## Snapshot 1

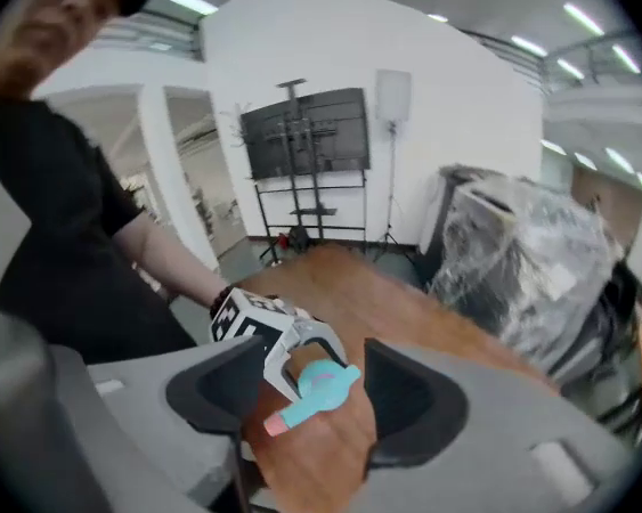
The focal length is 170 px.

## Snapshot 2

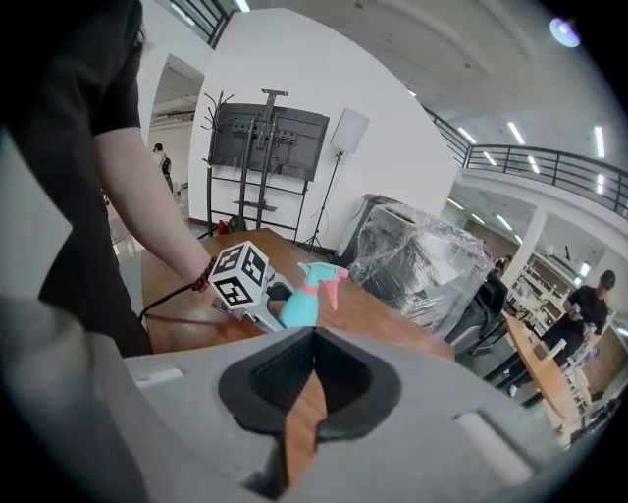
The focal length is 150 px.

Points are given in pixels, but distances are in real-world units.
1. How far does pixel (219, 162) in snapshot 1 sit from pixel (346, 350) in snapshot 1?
2739 millimeters
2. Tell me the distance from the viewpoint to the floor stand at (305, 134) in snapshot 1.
1211 millimeters
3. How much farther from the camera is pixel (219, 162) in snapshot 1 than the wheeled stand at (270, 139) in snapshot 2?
930 millimeters
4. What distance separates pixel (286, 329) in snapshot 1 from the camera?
183 millimeters
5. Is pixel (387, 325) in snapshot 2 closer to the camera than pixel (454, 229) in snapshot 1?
yes
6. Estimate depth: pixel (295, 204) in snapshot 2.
1645 millimeters
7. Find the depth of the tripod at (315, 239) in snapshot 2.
1895 millimeters
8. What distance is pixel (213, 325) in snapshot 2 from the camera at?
271 millimeters
